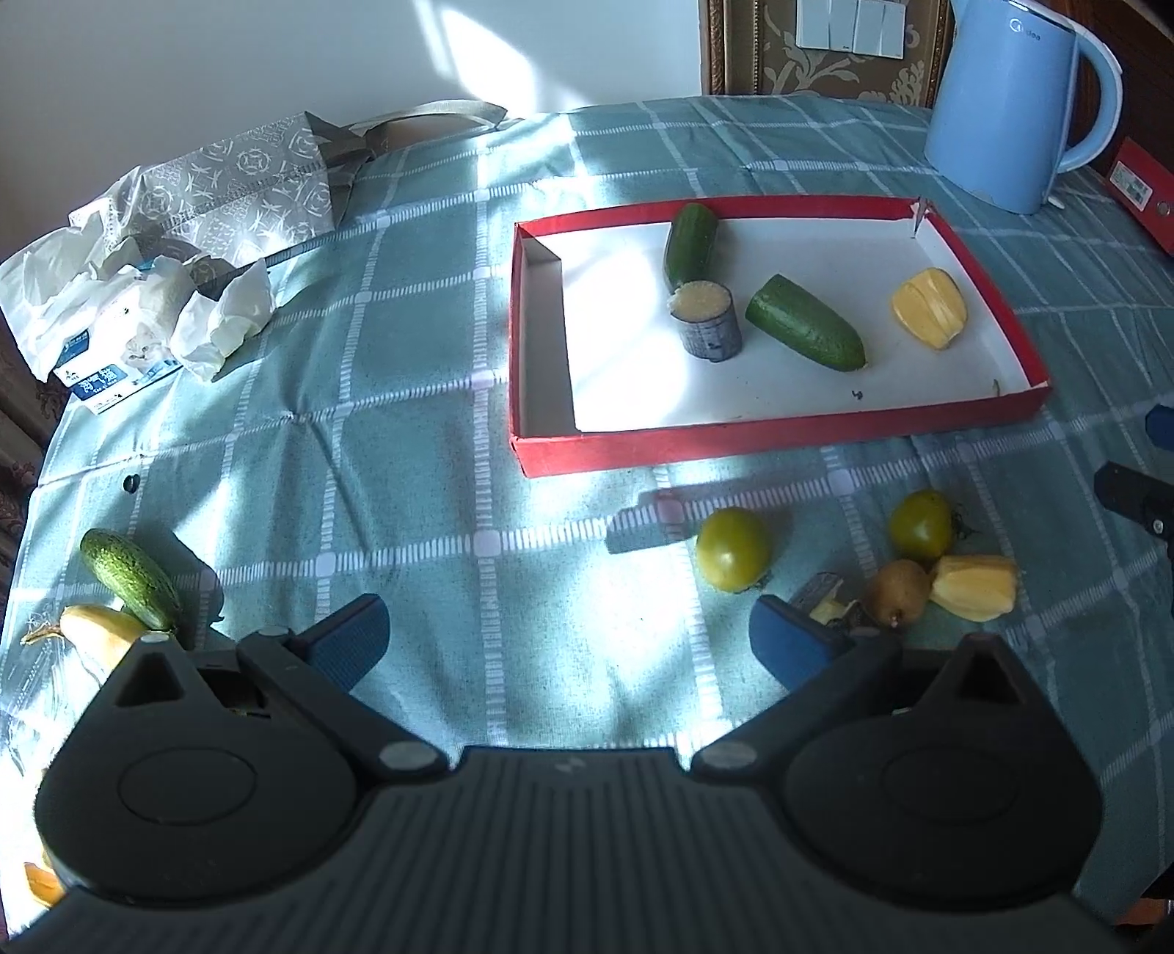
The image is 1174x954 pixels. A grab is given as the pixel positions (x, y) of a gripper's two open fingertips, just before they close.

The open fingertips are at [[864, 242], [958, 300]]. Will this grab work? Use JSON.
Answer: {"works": false, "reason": "misses"}

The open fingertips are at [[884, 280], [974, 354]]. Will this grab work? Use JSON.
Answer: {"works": true}

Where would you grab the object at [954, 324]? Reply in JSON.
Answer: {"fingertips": [[883, 283], [971, 354]]}

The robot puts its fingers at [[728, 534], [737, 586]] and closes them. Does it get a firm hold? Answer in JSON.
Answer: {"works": false, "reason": "too_narrow"}

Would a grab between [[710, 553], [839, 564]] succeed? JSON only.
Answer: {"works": false, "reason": "finger_hits_object"}

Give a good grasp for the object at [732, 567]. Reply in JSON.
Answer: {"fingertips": [[673, 537], [786, 582]]}

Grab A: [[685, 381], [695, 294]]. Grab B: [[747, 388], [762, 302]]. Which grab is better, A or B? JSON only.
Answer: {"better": "A", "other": "slips"}

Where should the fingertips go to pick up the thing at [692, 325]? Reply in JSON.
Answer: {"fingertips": [[650, 332], [759, 344]]}

